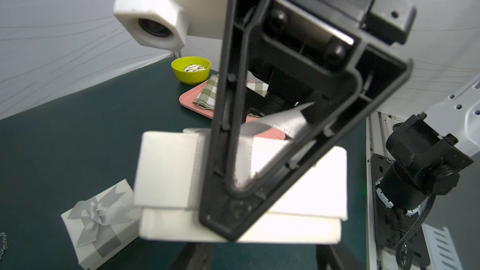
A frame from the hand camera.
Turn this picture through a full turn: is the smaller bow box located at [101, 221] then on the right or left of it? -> left
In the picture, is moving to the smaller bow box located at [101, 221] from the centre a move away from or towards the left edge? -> towards
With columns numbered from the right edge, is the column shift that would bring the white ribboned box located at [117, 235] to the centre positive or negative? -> negative
